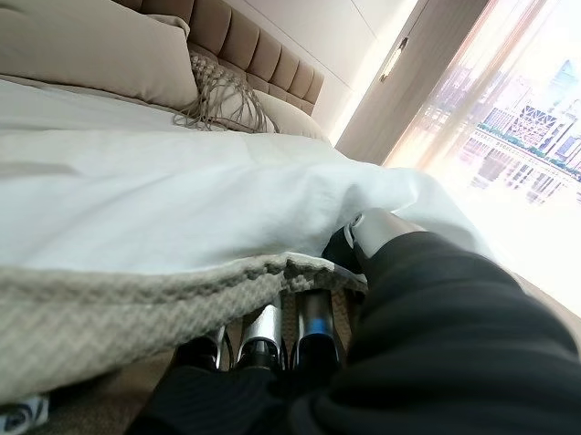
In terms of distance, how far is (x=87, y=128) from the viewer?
55.5 centimetres

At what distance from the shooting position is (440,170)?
7.762 ft

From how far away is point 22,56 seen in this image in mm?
609

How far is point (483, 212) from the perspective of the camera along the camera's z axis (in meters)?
2.176

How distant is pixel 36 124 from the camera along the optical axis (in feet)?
1.578

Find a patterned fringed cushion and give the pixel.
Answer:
(223, 93)

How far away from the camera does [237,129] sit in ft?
3.613

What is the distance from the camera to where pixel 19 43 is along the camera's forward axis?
0.607 metres
